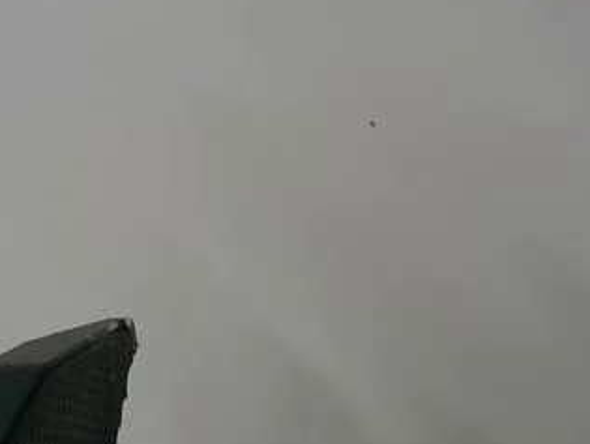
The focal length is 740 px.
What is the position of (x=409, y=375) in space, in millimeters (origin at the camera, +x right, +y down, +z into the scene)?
(21, 29, 136)

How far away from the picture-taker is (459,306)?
14.2 centimetres

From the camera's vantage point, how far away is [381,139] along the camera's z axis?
17.0 centimetres

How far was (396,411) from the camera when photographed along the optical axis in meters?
0.133

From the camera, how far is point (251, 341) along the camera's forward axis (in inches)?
5.74

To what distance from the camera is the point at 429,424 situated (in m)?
0.129

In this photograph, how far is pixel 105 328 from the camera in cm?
9.6

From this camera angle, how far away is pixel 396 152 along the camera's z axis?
16.7 centimetres

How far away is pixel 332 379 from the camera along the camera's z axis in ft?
0.457

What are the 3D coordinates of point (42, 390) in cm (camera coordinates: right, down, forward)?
(-2.5, 1.7, 7.2)

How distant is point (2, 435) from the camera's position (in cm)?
6.5
